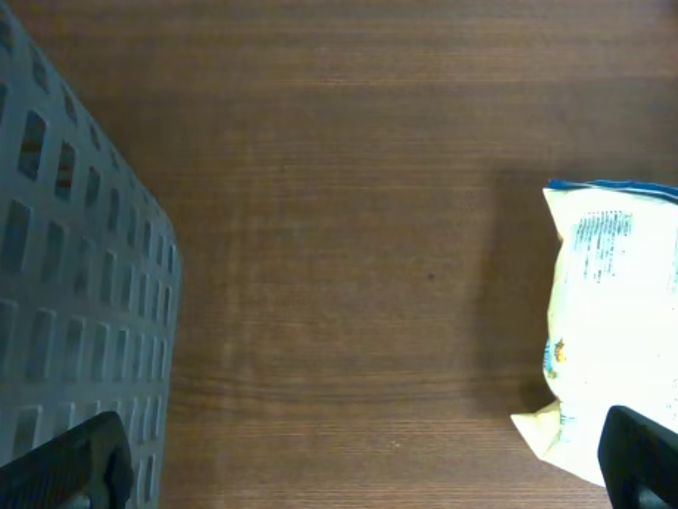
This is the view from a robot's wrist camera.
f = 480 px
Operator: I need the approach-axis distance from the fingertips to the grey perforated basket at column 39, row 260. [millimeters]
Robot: about 95mm
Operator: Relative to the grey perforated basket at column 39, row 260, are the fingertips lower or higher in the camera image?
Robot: lower
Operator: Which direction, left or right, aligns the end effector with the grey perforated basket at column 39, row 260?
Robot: left
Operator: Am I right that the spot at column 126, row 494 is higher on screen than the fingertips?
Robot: no
